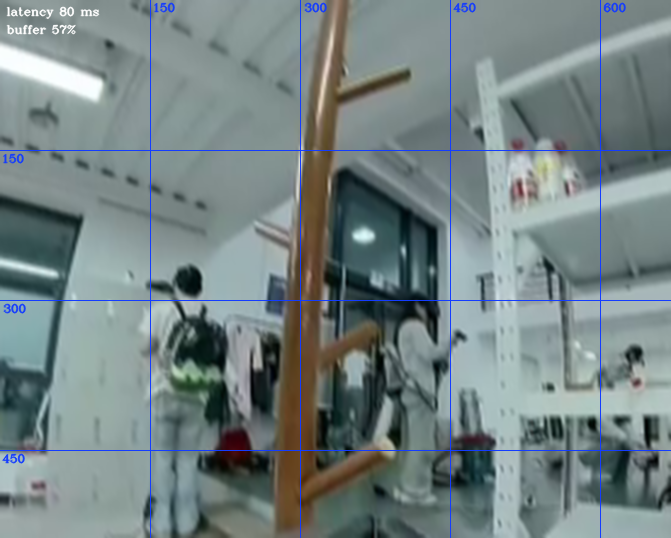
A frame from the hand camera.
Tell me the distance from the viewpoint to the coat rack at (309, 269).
1.0 ft
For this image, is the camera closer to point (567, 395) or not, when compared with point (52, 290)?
Yes
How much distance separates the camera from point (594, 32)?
4.6 ft
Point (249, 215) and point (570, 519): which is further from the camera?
Point (249, 215)
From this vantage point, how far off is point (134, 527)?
6.6 ft
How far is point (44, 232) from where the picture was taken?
10.1 ft
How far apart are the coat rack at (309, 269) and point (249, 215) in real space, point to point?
10.3 ft
